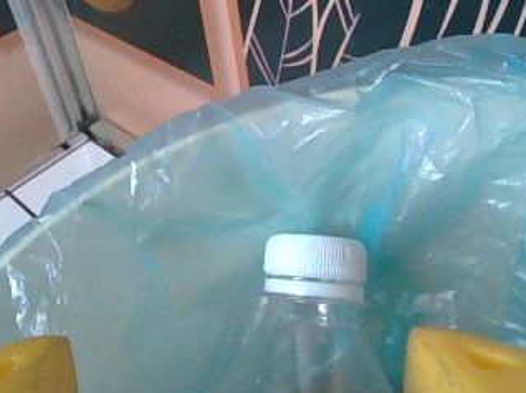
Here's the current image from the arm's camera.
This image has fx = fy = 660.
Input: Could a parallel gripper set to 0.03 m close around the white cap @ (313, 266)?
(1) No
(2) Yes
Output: (2) Yes
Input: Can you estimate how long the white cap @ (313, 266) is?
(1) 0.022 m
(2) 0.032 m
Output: (2) 0.032 m
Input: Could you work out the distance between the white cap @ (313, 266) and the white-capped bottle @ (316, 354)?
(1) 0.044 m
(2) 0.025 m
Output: (2) 0.025 m
